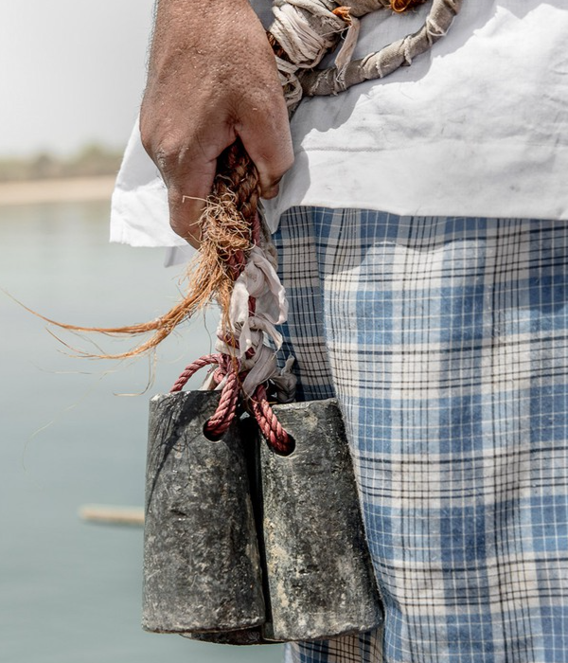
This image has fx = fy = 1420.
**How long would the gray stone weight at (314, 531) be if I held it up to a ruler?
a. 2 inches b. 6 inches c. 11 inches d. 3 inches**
b

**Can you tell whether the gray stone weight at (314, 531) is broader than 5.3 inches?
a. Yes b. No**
b

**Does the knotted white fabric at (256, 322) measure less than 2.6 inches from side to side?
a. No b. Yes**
b

